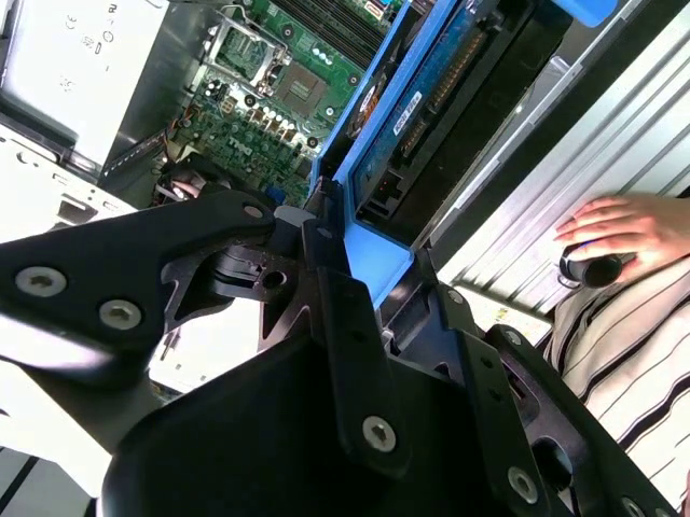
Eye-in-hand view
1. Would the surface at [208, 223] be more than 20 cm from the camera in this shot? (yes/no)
No
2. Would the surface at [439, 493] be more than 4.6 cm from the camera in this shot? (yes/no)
Yes
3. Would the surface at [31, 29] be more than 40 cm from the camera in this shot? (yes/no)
No
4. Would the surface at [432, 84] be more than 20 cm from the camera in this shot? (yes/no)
No
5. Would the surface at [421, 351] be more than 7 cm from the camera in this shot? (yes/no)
Yes
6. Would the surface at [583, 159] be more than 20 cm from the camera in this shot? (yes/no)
Yes
